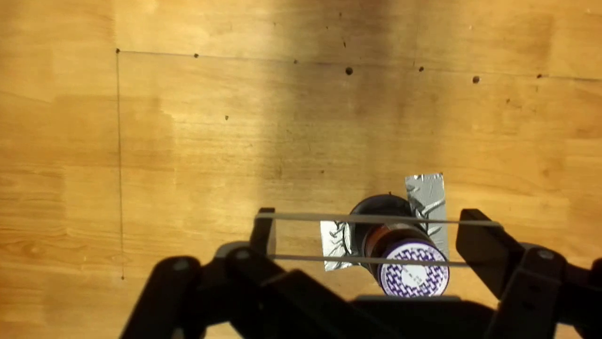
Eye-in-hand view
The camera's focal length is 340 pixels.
Estimate the camera's range to point (184,193). Answer in centimeters.
=> 46.0cm.
Any idea how far point (74,94) is from point (540,112)? Answer in centimeters.
=> 59.7cm.
Based on this photo, what's the distance between point (184,193) and point (362,106)? Answer in centimeters.
=> 26.0cm.
